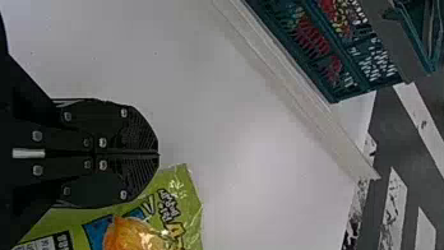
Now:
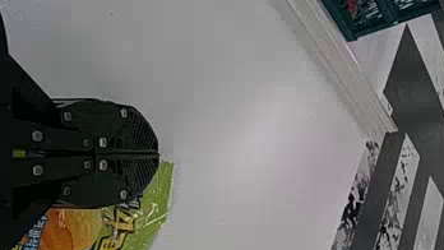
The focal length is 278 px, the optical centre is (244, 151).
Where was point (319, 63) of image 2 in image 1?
[308, 125]
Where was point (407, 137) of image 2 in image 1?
[393, 170]
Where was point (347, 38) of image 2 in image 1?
[330, 102]
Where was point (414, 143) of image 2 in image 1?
[400, 176]
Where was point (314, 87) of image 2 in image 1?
[305, 146]
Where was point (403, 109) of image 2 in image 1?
[387, 142]
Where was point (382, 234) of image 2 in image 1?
out of view
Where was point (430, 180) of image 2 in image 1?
[420, 211]
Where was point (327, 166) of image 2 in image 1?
[321, 214]
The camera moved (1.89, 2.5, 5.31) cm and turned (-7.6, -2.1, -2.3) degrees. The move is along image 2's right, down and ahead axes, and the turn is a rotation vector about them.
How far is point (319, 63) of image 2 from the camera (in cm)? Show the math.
In image 1: (308, 125)
Lens distortion: small
With the camera's turn undone = (308, 125) rotated by (7.6, 2.1, 2.3) degrees = (322, 90)
Parallax in y = 90 - 63 = 27 px
Pixels from centre = 90 - 151 = -61 px
Depth = (focal length × move down - pixels from centre × move ahead) / parallax = (278 × 2.5 - (-61) × 5.31) / 27 = (695 - (-323.91)) / 27 = 1018.91 / 27 = 37.7 cm
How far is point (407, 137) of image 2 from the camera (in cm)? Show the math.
In image 1: (393, 170)
Lens distortion: small
With the camera's turn undone = (393, 170) rotated by (7.6, 2.1, 2.3) degrees = (406, 139)
Parallax in y = 139 - 137 = 2 px, too small to triangulate
Estimated depth ≈ 242.3 cm
